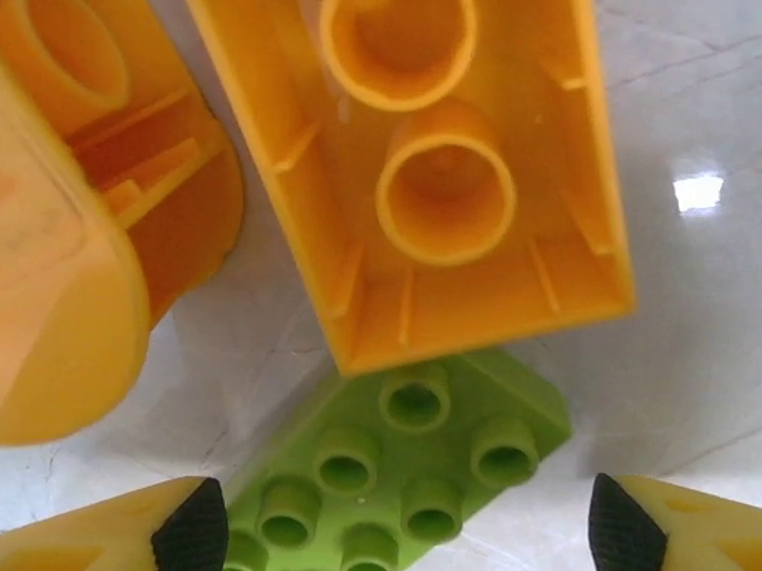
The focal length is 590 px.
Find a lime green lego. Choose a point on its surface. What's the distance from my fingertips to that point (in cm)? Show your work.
Where the fingertips would meet: at (407, 506), depth ~ 9.3 cm
Lime green lego: at (378, 469), depth ~ 8.5 cm
Forward = object depth - fingertip depth = 8.5 - 9.3 = -0.8 cm
Right of the fingertips ~ -0.4 cm
Down from the fingertips ~ -0.9 cm
Distance = sqrt(forward**2 + right**2 + down**2) = sqrt((-0.8)**2 + (-0.4)**2 + (-0.9)**2) = 1.3 cm
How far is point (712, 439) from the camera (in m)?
0.095
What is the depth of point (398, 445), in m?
0.086
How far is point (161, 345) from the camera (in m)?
0.091
